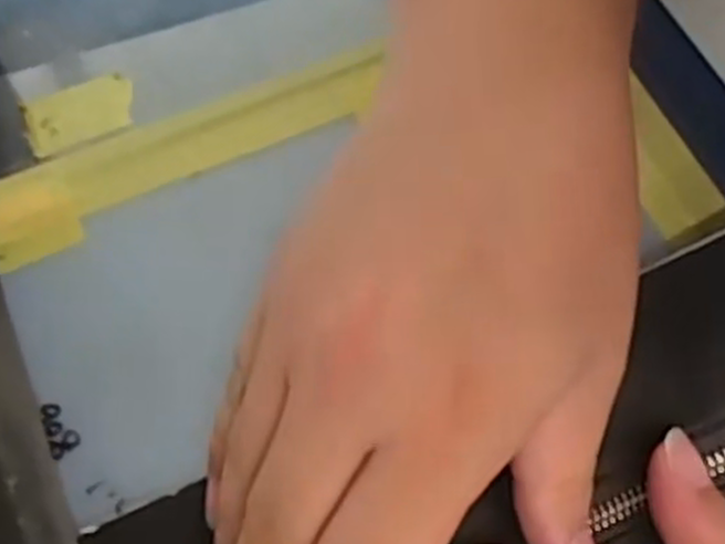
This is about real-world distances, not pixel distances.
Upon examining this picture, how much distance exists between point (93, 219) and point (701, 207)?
201 millimetres

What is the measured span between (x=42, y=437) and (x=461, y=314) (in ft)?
0.475

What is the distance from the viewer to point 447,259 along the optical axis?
0.627 ft

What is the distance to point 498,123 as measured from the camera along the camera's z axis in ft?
0.666

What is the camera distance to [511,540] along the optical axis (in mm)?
236

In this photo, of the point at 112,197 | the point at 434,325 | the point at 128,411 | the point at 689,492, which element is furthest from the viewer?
the point at 112,197

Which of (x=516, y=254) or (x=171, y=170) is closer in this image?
(x=516, y=254)

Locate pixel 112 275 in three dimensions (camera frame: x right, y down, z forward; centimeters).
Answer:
(-8.1, 0.1, 27.6)

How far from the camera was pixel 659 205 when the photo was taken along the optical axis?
0.287m

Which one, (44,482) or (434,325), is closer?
(434,325)

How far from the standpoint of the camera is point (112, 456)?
25.6cm

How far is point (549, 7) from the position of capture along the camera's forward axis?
0.221 m

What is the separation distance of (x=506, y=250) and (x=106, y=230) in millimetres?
149

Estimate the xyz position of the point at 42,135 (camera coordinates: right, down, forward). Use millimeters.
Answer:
(-113, -48, 298)

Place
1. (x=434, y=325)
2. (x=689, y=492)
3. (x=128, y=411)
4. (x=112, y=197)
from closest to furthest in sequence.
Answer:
(x=434, y=325), (x=689, y=492), (x=128, y=411), (x=112, y=197)

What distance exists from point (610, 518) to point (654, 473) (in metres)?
0.019

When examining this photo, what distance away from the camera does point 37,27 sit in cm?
32.1

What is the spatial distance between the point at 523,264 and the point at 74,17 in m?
0.219

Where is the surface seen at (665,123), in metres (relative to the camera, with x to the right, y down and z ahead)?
(0.102, -0.050, 0.295)

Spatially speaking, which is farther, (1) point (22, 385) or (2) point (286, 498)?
(1) point (22, 385)

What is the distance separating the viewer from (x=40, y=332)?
271 millimetres

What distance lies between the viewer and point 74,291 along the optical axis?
0.900 ft

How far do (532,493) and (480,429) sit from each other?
0.054 m
